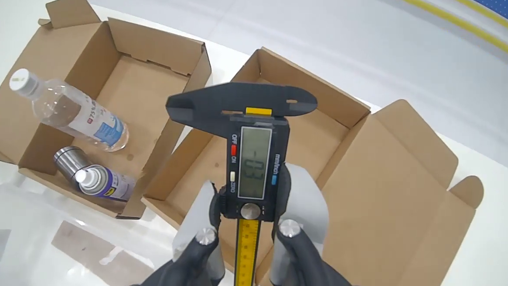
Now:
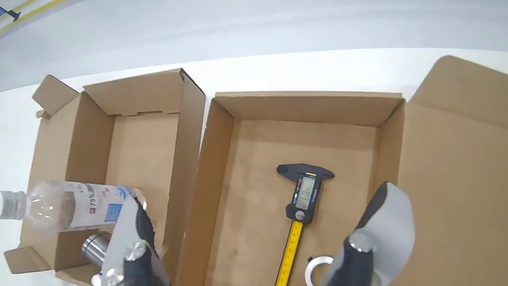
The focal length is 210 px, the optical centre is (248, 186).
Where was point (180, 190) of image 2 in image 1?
[169, 133]
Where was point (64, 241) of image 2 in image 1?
[37, 143]
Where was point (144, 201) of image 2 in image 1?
[127, 135]
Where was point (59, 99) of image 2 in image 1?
[74, 18]
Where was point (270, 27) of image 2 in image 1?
[274, 42]
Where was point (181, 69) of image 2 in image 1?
[203, 43]
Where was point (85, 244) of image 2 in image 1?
[59, 153]
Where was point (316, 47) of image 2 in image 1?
hidden
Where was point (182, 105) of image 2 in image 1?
[194, 70]
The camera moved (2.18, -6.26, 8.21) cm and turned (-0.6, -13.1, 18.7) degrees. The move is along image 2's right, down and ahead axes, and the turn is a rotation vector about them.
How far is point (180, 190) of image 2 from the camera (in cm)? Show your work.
Match in image 1: (169, 133)
Lens distortion: small
Without the rotation = (169, 133) rotated by (0.6, 13.1, -18.7) degrees = (207, 153)
Shift in y = 153 - 190 = -37 px
Pixels from centre = 153 - 186 = -33 px
Depth = (focal length * move down - pixels from centre * move ahead) / shift = (210 * (-6.26) - (-33) * 8.21) / (-37) = (-1314.6 - (-270.93)) / (-37) = -1043.67 / (-37) = 28.2 cm
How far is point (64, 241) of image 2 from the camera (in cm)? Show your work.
Match in image 1: (37, 143)
Lens distortion: too large to triangulate
Depth by eye: about 33.5 cm
